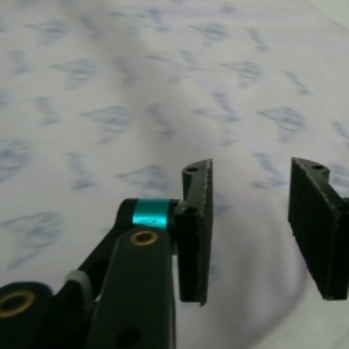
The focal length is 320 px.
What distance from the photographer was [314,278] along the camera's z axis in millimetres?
81

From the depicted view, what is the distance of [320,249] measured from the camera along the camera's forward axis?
77 millimetres

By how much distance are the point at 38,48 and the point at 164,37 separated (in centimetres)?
9.2

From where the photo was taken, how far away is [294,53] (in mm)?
238

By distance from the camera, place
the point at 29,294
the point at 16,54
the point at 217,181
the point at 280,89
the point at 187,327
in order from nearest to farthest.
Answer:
the point at 29,294 < the point at 187,327 < the point at 217,181 < the point at 280,89 < the point at 16,54

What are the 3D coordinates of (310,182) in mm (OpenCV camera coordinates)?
(38, 2, 85)

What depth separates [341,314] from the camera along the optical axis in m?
0.137

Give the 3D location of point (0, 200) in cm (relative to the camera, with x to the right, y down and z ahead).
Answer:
(-8.9, 1.3, 17.8)

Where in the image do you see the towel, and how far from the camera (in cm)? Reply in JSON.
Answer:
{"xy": [92, 109], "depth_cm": 21.1}

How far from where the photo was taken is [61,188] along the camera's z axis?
7.09 inches

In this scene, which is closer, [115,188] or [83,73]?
[115,188]

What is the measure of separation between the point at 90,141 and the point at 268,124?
0.111 m

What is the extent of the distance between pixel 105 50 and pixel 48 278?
0.165 metres

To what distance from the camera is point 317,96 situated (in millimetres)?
213

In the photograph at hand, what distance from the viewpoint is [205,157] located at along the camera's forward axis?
0.187 metres

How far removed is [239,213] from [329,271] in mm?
94

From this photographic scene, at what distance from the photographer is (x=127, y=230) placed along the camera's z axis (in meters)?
0.080

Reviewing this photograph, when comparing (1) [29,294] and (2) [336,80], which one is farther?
(2) [336,80]
